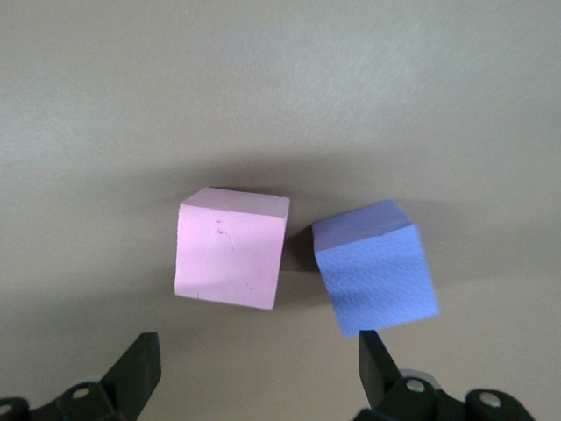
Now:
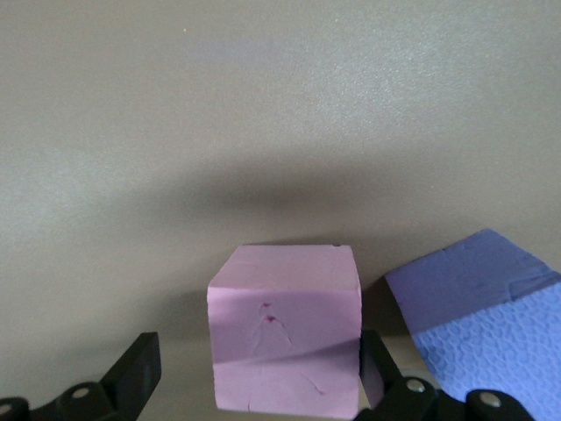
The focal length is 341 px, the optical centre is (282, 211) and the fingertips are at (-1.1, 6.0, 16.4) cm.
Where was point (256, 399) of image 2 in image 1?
[204, 289]
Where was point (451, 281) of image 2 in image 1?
[350, 225]
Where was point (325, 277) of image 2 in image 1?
[265, 209]
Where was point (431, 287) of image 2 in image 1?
[337, 229]
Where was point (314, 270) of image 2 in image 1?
[258, 206]
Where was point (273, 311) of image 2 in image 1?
[224, 226]
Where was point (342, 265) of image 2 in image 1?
[279, 205]
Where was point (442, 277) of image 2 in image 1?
[346, 224]
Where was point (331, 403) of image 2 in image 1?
[256, 297]
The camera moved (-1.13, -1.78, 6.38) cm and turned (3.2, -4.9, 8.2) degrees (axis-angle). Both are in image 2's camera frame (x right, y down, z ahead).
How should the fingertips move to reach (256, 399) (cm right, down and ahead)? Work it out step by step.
Same point in image 1: (204, 289)
Lens distortion: small
Without the rotation = (204, 289) rotated by (-3.2, 4.9, -8.2) degrees = (246, 316)
Shift in y = 316 - 399 = -83 px
Pixels from centre = 316 - 211 = 105 px
Depth = (focal length * move down - pixels from centre * move ahead) / shift = (341 * (-1.78) - 105 * 6.38) / (-83) = (-606.98 - 669.9) / (-83) = -1276.88 / (-83) = 15.4 cm
Right of the camera = (x - centre x) * depth / focal length = (256 - 282) * 15.4 / 341 = -1.2 cm
Down from the camera = (y - centre y) * depth / focal length = (399 - 211) * 15.4 / 341 = 8.5 cm
Offset = (right, down, depth) - fingertips = (-1.2, 8.5, 15.4) - (-1.1, 6.0, 16.4) = (-0.1, 2.5, -1.0) cm
Between the fingers? no
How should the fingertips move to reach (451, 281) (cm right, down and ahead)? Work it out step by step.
Same point in image 1: (350, 225)
Lens distortion: small
Without the rotation = (350, 225) rotated by (-3.2, 4.9, -8.2) degrees = (384, 232)
Shift in x = 384 - 451 = -67 px
Pixels from centre = 384 - 282 = 102 px
Depth = (focal length * move right - pixels from centre * move ahead) / shift = (341 * (-1.13) - 102 * 6.38) / (-67) = (-385.33 - 650.76) / (-67) = -1036.09 / (-67) = 15.5 cm
Right of the camera = (x - centre x) * depth / focal length = (451 - 282) * 15.5 / 341 = 7.7 cm
Down from the camera = (y - centre y) * depth / focal length = (281 - 211) * 15.5 / 341 = 3.2 cm
Offset = (right, down, depth) - fingertips = (7.7, 3.2, 15.5) - (-1.1, 6.0, 16.4) = (8.8, -2.8, -0.9) cm
Between the fingers? no
